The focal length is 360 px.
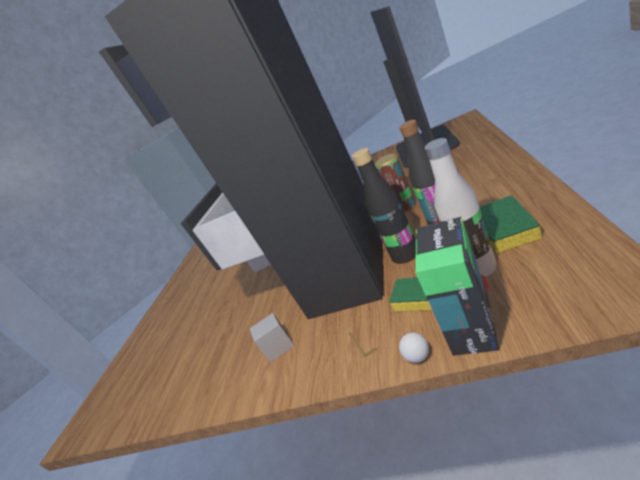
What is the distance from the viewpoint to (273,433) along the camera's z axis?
1.286 meters

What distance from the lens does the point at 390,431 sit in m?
1.096

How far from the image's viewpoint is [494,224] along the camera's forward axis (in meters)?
0.630

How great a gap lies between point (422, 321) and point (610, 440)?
66.8 cm

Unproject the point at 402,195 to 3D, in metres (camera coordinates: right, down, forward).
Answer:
(0.191, -0.103, 0.843)

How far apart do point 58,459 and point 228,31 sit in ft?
2.747

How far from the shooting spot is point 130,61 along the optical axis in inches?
20.09

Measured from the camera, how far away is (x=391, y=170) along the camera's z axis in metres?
0.813

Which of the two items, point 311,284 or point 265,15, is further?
point 311,284

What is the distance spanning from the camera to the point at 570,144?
1.894 meters

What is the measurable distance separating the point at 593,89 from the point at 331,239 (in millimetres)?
2555

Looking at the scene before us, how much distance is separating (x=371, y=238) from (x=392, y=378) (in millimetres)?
282

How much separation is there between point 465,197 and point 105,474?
5.901ft

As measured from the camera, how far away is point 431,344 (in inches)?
20.74

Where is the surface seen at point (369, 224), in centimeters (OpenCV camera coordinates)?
(10.0, -3.1, 73.6)

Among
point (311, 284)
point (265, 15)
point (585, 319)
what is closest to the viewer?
point (585, 319)

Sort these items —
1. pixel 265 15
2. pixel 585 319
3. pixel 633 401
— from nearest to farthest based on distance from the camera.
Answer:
pixel 585 319 → pixel 265 15 → pixel 633 401

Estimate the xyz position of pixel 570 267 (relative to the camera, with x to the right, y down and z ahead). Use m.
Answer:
(0.361, 0.040, 0.524)

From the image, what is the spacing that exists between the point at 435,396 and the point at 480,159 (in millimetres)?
717

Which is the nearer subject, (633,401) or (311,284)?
(311,284)

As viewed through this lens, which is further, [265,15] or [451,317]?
[265,15]

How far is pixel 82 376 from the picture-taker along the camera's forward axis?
1926 millimetres

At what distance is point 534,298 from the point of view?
510 mm
